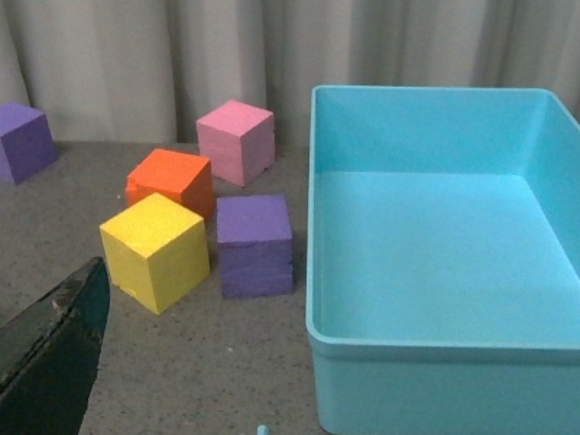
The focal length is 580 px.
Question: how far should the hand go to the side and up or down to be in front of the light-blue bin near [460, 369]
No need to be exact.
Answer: right by 0.09 metres; down by 0.20 metres

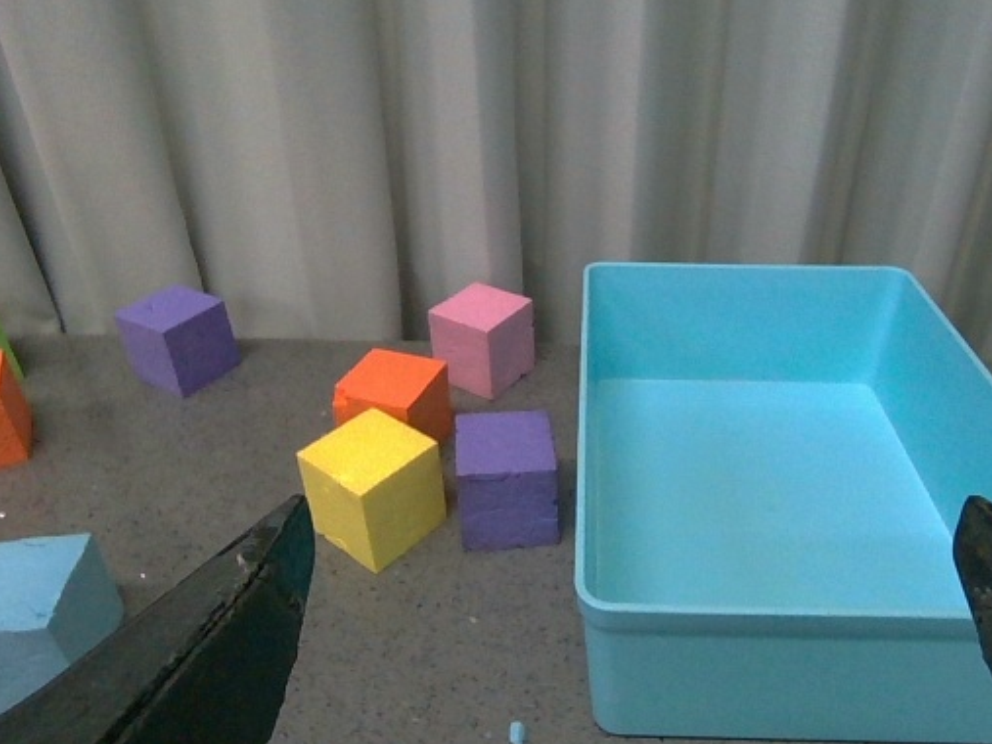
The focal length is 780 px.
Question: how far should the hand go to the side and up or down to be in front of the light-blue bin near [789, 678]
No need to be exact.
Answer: right by 0.09 metres; down by 0.22 metres

